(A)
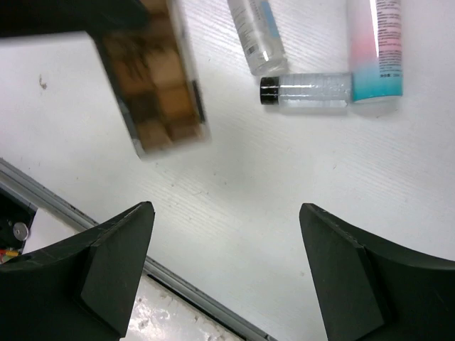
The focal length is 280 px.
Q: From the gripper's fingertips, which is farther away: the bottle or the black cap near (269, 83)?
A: the bottle
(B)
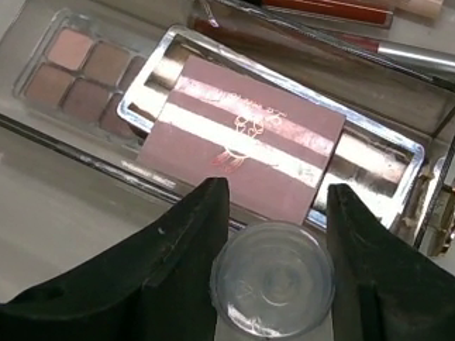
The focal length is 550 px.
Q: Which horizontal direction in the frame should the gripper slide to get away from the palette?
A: right
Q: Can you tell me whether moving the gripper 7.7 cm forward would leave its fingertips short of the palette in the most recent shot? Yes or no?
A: yes
